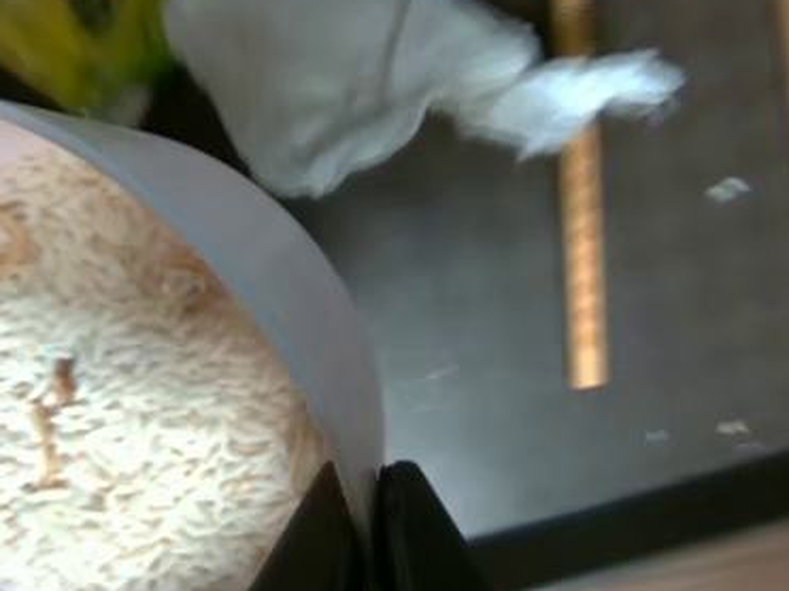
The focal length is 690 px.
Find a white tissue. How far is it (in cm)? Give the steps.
Location: (330, 45)
Endpoints: (169, 37), (596, 115)
Span in pixels = √((596 − 169)² + (115 − 37)²) = 434 px
True span ≈ 9.8 cm
Depth = focal length × true span ÷ span in pixels = 690 × 9.8 ÷ 434 = 15.6 cm
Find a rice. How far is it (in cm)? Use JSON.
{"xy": [105, 462], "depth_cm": 13.4}
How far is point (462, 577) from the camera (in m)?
0.065
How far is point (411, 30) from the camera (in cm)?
14.9
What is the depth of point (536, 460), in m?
0.193
